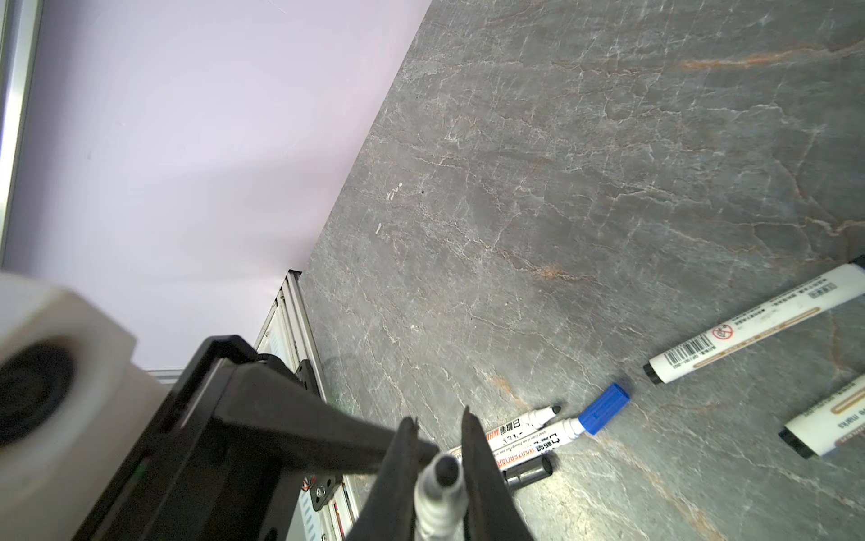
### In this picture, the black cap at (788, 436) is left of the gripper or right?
The black cap at (788, 436)? right.

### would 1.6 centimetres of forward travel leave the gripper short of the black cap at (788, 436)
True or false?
True.

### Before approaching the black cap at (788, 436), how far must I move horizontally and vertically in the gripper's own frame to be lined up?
Move the gripper 17.1 centimetres right and 5.0 centimetres down.

